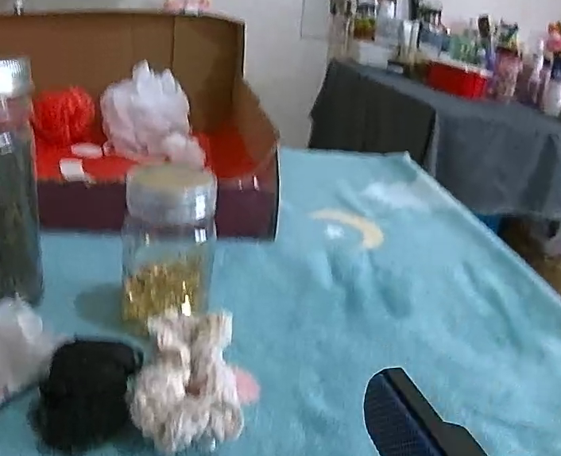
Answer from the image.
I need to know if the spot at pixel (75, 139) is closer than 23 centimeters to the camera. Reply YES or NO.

NO

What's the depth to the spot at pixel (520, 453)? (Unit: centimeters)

18.7 centimeters

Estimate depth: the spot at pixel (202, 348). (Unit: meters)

0.195 meters

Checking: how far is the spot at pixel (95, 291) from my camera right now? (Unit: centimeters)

25.5 centimeters

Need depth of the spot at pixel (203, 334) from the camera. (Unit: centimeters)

20.1 centimeters

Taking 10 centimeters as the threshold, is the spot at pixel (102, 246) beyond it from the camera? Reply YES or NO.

YES

